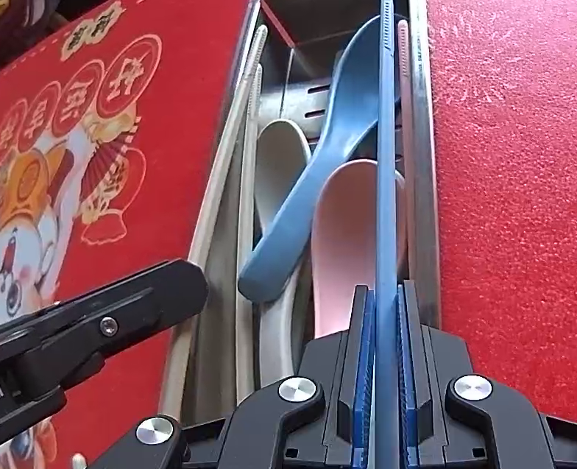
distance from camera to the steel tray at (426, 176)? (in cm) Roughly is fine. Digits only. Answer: 14
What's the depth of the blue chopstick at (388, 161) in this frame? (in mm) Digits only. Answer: 136
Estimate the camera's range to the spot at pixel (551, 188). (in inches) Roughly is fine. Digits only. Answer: 6
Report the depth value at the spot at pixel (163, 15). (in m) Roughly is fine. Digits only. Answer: 0.35
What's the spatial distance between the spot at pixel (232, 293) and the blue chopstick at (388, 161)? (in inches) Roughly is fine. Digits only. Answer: 3
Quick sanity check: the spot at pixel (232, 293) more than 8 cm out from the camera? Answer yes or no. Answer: yes
